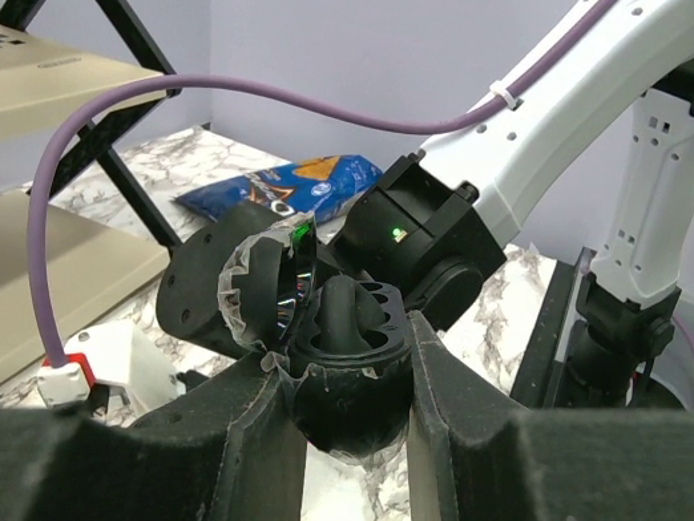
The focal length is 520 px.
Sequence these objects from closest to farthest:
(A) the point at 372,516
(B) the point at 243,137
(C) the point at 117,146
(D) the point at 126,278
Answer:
(A) the point at 372,516 → (D) the point at 126,278 → (C) the point at 117,146 → (B) the point at 243,137

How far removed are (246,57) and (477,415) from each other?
3.231 ft

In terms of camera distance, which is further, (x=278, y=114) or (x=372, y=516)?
(x=278, y=114)

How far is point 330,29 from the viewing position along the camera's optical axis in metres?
0.851

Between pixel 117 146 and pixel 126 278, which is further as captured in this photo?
pixel 117 146

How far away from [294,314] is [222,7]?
97.0 cm

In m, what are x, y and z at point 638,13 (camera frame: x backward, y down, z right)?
(-0.265, -0.132, 0.156)

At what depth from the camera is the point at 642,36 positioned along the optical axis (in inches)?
10.29

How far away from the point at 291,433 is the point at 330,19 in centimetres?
85.0

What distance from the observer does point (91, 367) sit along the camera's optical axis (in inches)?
10.17

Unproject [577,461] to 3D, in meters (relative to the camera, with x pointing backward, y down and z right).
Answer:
(-0.031, 0.012, 0.014)

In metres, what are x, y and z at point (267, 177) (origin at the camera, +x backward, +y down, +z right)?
(-0.804, -0.127, -0.120)

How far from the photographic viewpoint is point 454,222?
26.0 centimetres

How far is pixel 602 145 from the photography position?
72.6 centimetres

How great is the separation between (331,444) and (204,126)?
104.2 cm

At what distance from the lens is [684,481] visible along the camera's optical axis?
3.0cm

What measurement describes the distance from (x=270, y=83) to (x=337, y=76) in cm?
14.2

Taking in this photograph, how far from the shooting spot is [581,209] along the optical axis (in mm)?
781

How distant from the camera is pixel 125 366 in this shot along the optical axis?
26.7 cm

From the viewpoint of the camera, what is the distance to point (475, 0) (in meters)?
0.722

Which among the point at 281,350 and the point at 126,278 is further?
the point at 126,278

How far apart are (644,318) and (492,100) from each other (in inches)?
11.56

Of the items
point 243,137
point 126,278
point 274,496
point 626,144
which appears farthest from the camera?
point 243,137
